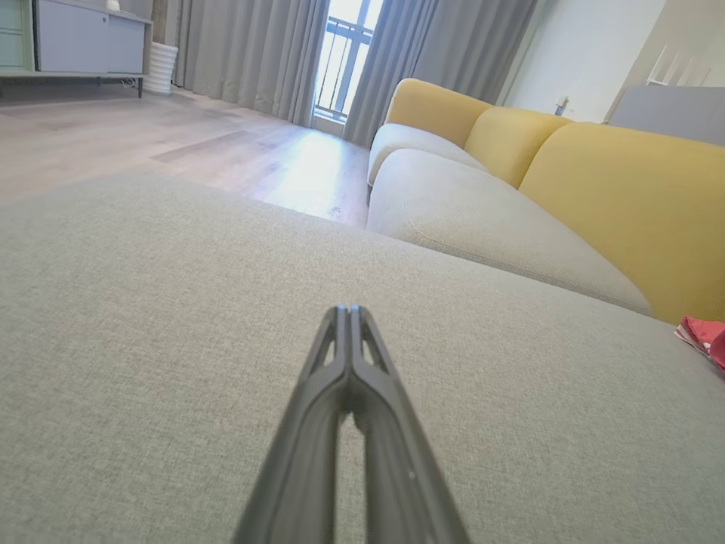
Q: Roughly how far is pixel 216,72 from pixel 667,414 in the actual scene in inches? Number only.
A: 158.2
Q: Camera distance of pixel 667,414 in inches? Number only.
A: 12.0
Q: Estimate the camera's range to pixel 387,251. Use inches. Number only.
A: 17.4
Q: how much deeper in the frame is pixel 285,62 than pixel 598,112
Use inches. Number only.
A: 62.3
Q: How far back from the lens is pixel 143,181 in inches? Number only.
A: 16.5
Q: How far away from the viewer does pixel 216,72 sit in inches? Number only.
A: 134.3
